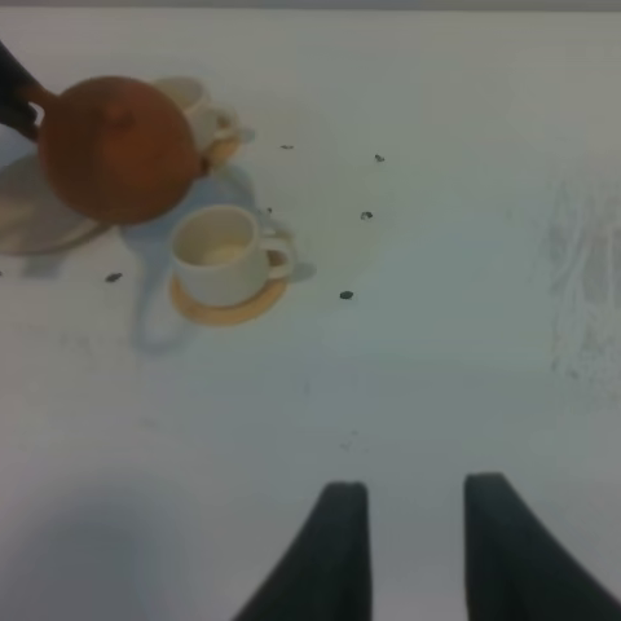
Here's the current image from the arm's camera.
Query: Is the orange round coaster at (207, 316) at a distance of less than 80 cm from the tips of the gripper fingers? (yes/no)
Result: Yes
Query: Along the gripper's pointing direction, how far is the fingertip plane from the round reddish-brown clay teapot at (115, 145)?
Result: 32.4 cm
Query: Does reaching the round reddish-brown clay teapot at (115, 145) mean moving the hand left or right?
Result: Left
